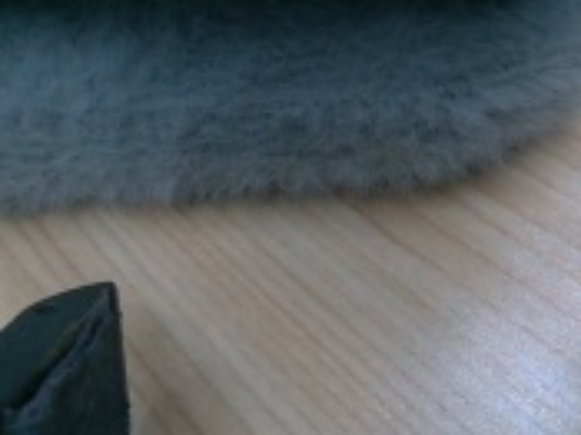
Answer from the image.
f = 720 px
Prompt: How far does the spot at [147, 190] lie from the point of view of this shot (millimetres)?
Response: 122 mm

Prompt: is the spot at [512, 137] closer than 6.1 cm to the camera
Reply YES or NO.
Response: NO

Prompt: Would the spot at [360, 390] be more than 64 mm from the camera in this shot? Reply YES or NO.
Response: YES

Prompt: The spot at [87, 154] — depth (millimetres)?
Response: 119 mm

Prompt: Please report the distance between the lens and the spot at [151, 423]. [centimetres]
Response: 10.3 cm

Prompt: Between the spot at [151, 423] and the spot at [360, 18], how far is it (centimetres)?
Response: 7.3 cm

